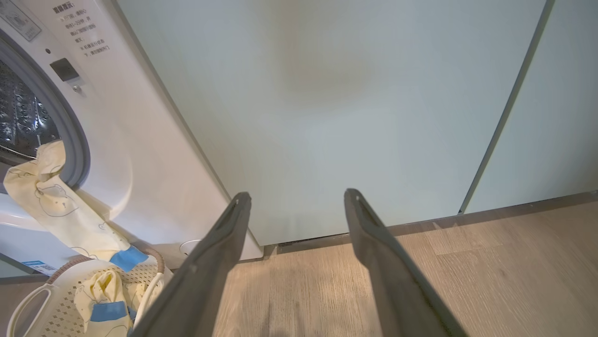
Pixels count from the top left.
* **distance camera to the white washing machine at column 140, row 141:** 29.3 centimeters.
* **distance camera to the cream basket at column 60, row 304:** 45.4 centimeters.
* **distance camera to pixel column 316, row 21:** 21.5 centimeters.
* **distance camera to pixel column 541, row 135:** 32.9 centimeters.
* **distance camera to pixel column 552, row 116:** 30.6 centimeters.
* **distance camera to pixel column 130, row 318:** 46.3 centimeters.
